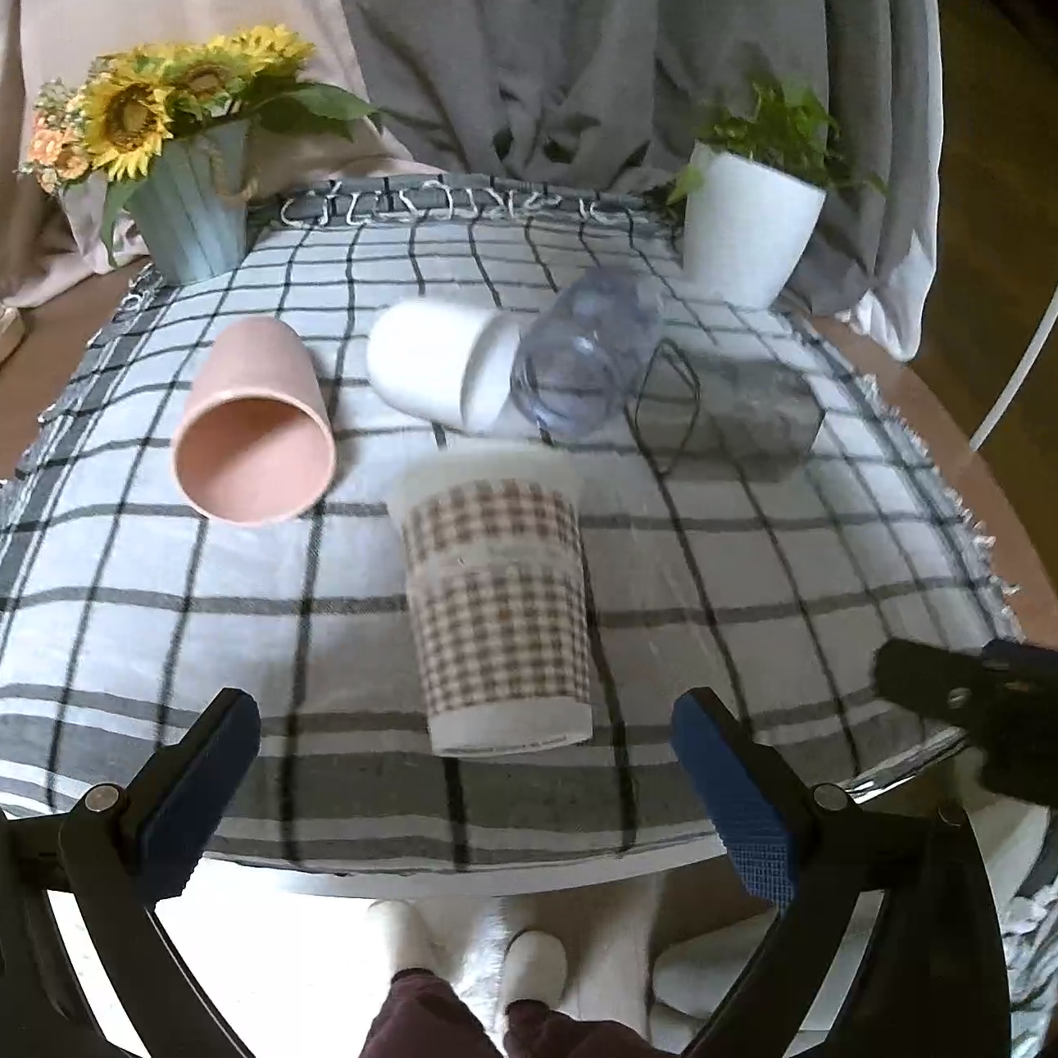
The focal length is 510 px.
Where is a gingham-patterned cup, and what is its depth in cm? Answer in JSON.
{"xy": [501, 604], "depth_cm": 14.7}
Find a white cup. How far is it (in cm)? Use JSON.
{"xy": [443, 370], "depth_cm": 22.2}
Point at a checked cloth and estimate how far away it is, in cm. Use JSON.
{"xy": [144, 616], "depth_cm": 19.3}
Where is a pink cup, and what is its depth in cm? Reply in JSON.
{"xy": [259, 424], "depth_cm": 25.4}
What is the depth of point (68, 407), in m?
0.278
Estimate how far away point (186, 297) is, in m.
0.377
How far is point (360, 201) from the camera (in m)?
0.465
